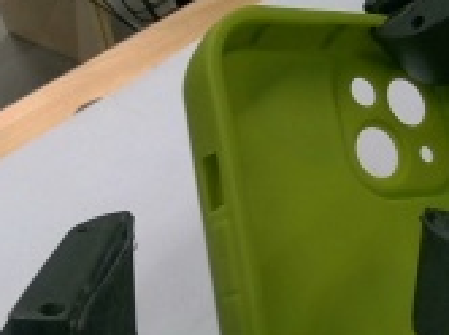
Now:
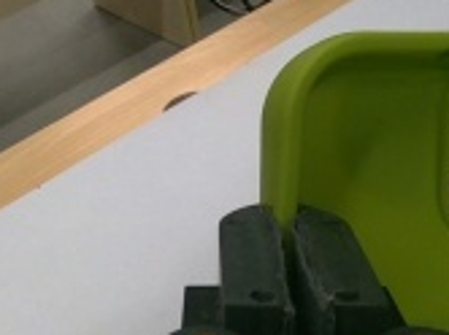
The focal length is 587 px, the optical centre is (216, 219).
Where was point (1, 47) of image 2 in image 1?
out of view
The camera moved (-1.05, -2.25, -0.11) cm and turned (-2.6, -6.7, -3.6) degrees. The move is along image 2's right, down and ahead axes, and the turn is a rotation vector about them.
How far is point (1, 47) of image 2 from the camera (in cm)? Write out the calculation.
Same point in image 1: out of view, so can't triangulate
Depth by eye ≈ 197.2 cm
